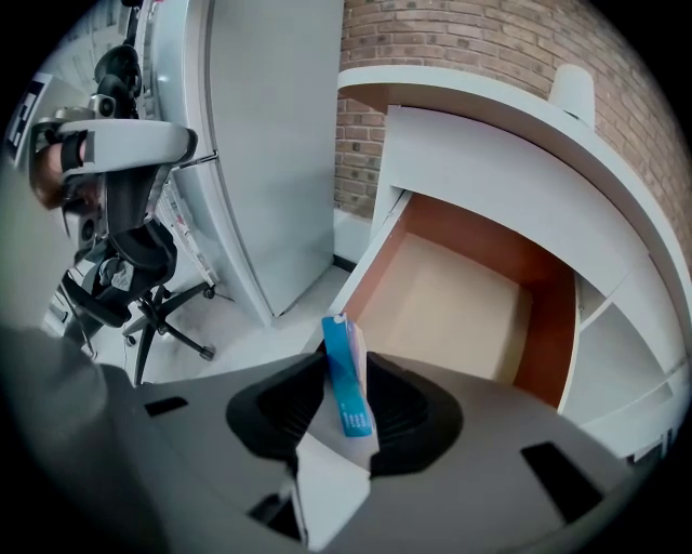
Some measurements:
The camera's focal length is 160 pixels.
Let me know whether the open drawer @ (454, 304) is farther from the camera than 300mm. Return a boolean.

false

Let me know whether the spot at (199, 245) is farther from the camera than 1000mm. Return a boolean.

false

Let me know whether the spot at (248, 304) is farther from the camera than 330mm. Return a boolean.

true

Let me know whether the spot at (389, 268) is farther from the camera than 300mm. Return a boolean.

false

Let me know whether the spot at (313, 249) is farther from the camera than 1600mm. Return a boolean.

false

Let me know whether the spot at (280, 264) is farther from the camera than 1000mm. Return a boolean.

false

